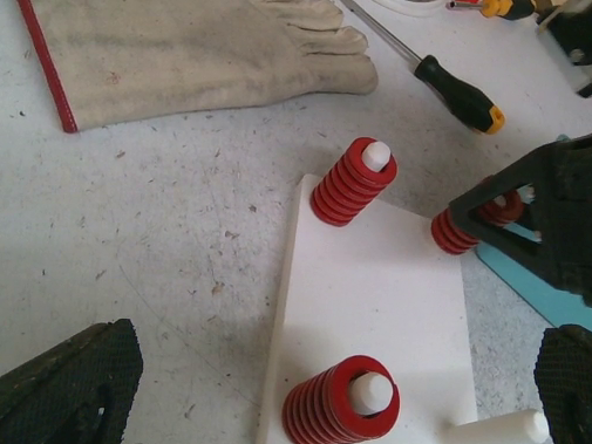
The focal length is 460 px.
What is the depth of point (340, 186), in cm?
25.6
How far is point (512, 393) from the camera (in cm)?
29.1
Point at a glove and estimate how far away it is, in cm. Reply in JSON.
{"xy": [136, 43], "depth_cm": 27.4}
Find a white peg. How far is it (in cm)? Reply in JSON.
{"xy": [371, 393], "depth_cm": 16.7}
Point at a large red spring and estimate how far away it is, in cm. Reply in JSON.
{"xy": [321, 418], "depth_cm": 17.3}
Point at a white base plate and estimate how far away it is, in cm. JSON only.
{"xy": [371, 289], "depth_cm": 26.6}
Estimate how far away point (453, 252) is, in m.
0.310
